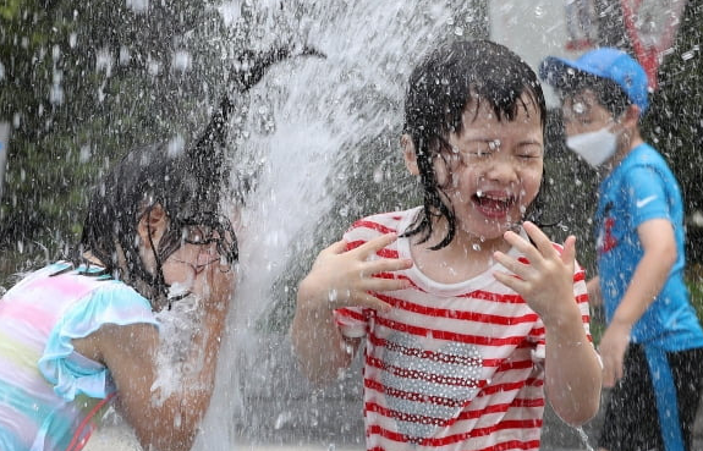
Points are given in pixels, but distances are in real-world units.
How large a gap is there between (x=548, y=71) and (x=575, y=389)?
2.25 metres

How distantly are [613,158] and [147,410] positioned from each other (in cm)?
212

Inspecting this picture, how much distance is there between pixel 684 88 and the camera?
9.63 m

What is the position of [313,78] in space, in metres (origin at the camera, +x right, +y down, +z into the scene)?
(-0.11, -0.42, 3.03)

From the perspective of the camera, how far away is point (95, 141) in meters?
9.22

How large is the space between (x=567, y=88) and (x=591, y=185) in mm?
5230

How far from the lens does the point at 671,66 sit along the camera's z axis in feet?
29.9

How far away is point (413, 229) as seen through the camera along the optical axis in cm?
211

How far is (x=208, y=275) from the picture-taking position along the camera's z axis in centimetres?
219

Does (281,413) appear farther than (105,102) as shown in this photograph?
No

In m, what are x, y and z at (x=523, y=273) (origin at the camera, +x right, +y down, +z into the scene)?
(0.30, 0.08, 1.80)

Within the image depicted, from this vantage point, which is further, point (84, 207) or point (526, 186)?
point (84, 207)

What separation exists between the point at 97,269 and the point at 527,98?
0.94 meters

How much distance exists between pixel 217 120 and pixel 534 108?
88 centimetres

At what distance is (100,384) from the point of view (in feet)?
6.60

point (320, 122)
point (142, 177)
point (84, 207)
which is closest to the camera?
point (142, 177)

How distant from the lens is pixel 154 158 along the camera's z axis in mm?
2287

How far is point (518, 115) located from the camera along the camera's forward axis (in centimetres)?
197

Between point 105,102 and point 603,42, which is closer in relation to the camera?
point 603,42

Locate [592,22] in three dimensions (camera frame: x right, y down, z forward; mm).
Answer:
(1504, -1267, 6548)

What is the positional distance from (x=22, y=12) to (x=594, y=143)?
6.71 meters

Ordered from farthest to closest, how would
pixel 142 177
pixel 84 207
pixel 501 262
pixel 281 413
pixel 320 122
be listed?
pixel 84 207
pixel 281 413
pixel 320 122
pixel 142 177
pixel 501 262

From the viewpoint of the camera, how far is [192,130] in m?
7.46
